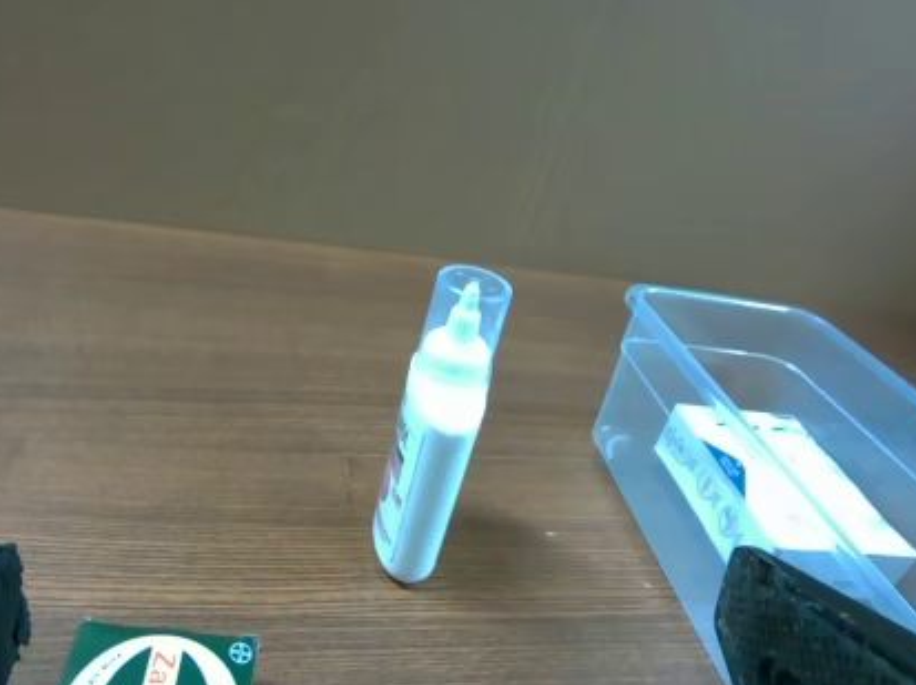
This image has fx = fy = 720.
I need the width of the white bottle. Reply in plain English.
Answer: My estimate is 0.030 m.
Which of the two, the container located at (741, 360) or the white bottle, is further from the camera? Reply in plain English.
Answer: The container is the more distant one.
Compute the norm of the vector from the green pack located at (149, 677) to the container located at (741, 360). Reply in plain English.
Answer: Roughly 0.356 m.
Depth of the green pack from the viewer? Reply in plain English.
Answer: Around 0.227 m.
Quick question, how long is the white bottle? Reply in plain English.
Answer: Around 0.139 m, longest side.
